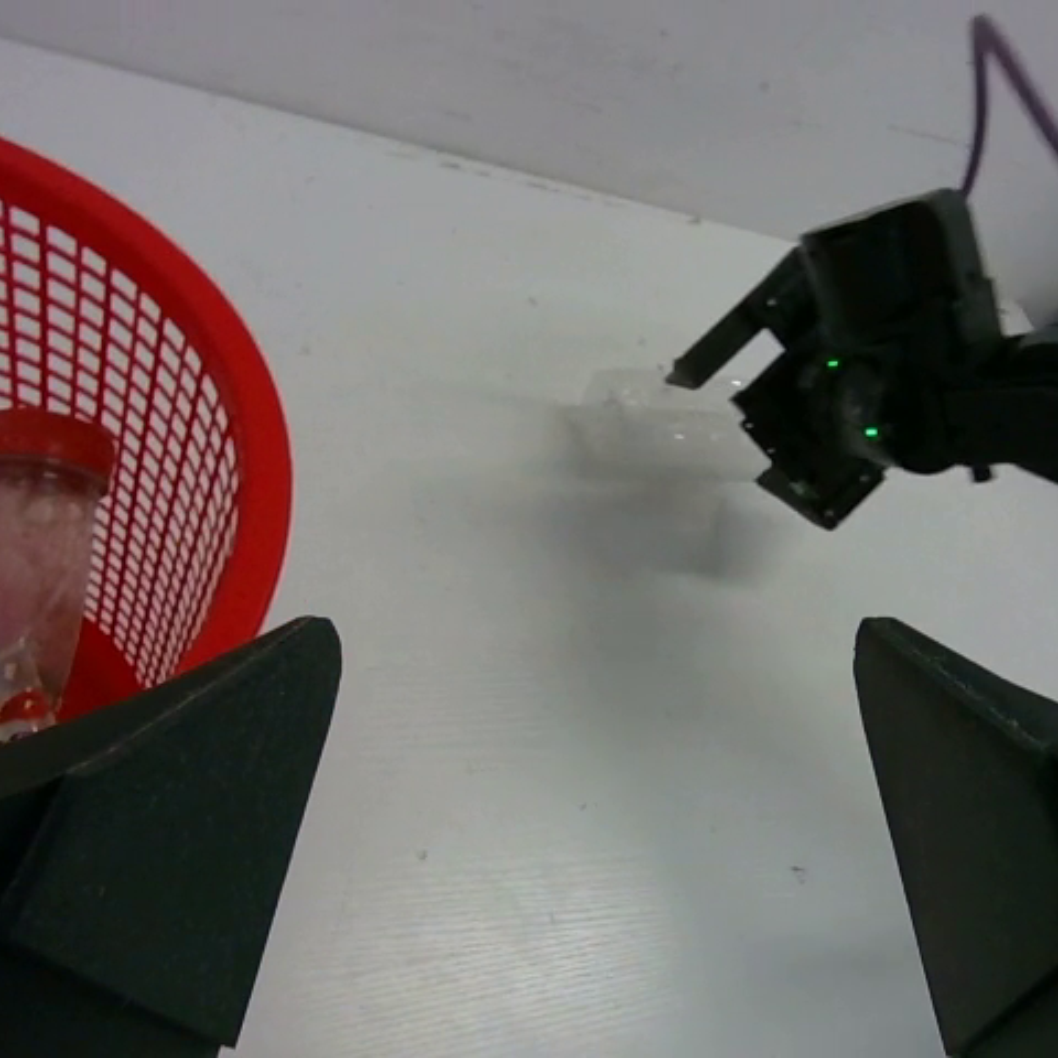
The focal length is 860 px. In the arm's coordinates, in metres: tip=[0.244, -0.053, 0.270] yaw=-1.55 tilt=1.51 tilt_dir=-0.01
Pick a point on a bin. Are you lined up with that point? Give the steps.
Bin: pixel (181, 378)
Going straight down, the gripper lands at: (336, 938)
Error right in the picture ≈ -0.097 m
Error up in the picture ≈ 0.119 m
Picture right, in the arm's axes = (cos(yaw), sin(yaw)) = (cos(-1.55), sin(-1.55)) = (0.021, -1.000)
Picture up, in the arm's axes = (-sin(yaw), cos(yaw)) = (1.000, 0.021)
Move = error right × picture right + error up × picture up = -0.097 × (0.021, -1.000) + 0.119 × (1.000, 0.021) = (0.117, 0.099) m
Goal = tip + move = (0.244, -0.053) + (0.117, 0.099) = (0.361, 0.046) m
Distance to move = √(0.117² + 0.099²) = 0.153 m
Lined up (within 0.02 m)? 0.153 ≥ 0.02, so no
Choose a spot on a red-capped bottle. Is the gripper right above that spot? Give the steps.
Red-capped bottle: pixel (27, 565)
Going straight down, the gripper lands at: (336, 938)
Error right in the picture ≈ -0.127 m
Error up in the picture ≈ 0.073 m
Picture right, in the arm's axes = (cos(yaw), sin(yaw)) = (cos(-1.55), sin(-1.55)) = (0.021, -1.000)
Picture up, in the arm's axes = (-sin(yaw), cos(yaw)) = (1.000, 0.021)
Move = error right × picture right + error up × picture up = -0.127 × (0.021, -1.000) + 0.073 × (1.000, 0.021) = (0.070, 0.129) m
Goal = tip + move = (0.244, -0.053) + (0.070, 0.129) = (0.314, 0.076) m
Distance to move = √(0.070² + 0.129²) = 0.147 m
Lined up (within 0.02 m)? 0.147 ≥ 0.02, so no
